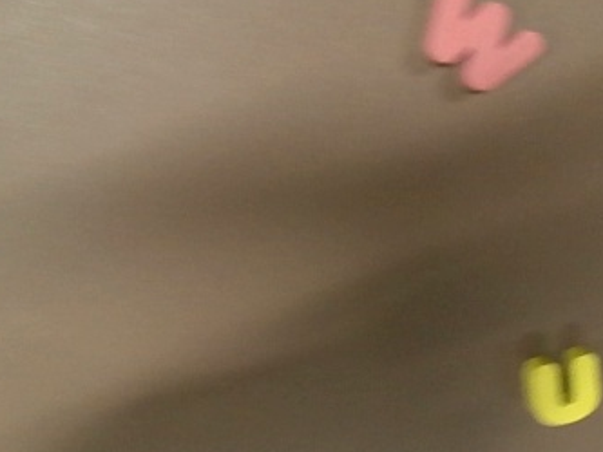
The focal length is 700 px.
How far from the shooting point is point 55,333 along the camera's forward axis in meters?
0.21

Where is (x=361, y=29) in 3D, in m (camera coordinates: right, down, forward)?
(0.018, -0.058, 0.209)

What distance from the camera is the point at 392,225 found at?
223 mm

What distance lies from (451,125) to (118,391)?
13.3cm

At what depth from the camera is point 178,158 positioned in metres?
0.21

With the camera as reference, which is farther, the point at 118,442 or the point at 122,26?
the point at 118,442

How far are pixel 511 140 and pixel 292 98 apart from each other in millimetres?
72

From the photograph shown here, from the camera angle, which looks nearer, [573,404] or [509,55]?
[509,55]

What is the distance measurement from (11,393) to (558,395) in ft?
0.59

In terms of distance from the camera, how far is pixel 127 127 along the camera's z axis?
0.20 meters

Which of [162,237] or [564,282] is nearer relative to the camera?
[162,237]

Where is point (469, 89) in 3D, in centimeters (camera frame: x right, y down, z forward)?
(5.2, -4.2, 21.6)

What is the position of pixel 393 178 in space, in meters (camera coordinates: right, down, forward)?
(0.029, -0.015, 0.220)

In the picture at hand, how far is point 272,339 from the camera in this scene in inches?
8.81

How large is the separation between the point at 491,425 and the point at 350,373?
5.6cm

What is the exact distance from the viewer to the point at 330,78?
0.21m

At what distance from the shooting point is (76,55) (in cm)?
19.9

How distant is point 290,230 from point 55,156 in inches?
2.83

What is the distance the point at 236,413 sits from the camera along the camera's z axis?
0.745ft

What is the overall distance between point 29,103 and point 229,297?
8.0 centimetres

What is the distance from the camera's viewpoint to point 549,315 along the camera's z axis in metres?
0.24
